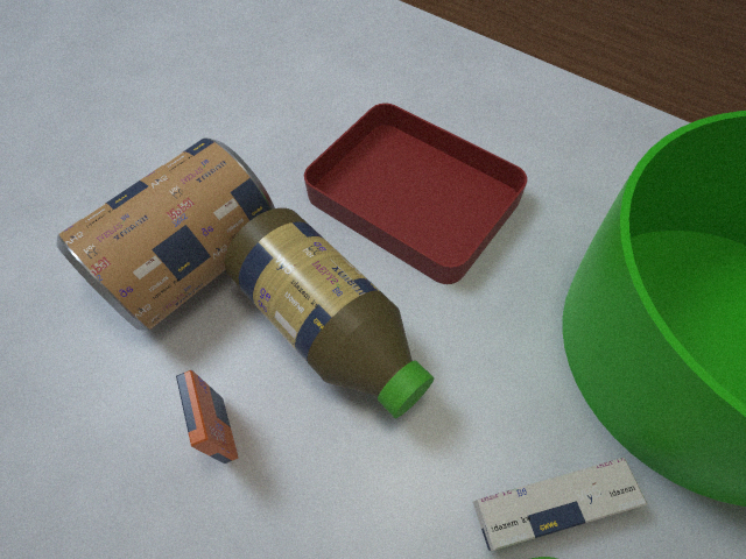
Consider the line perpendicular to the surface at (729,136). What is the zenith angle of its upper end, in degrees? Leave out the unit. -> 89
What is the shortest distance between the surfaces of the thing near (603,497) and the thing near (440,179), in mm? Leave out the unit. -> 129
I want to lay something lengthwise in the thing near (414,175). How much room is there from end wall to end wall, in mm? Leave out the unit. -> 132
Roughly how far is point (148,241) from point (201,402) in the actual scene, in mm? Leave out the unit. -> 94
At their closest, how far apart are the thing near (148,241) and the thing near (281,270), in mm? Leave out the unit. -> 5
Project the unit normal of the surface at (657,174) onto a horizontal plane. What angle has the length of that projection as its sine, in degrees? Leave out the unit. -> 88
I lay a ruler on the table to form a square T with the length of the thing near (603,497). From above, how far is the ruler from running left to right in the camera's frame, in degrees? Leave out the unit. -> 78
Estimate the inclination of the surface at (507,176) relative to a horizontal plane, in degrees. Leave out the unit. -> 89
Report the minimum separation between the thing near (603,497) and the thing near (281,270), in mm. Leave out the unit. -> 56
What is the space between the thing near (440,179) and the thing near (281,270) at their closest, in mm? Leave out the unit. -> 30
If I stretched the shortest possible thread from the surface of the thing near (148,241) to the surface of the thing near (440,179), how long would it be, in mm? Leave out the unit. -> 36
